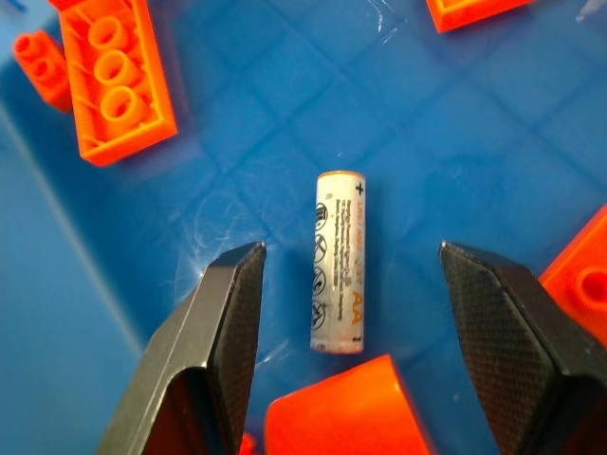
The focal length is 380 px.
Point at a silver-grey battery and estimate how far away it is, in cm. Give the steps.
Pixel: (340, 262)
Endpoints: (337, 354), (339, 171)
Apparent size = √((339 − 337)² + (354 − 171)²) = 183 px
Physical size ≈ 5.1 cm
Depth = focal length × physical size / apparent size = 380 × 5.1 / 183 = 10.6 cm
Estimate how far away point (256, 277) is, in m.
0.090
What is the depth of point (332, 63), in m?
0.132
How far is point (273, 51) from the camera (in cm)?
13.8
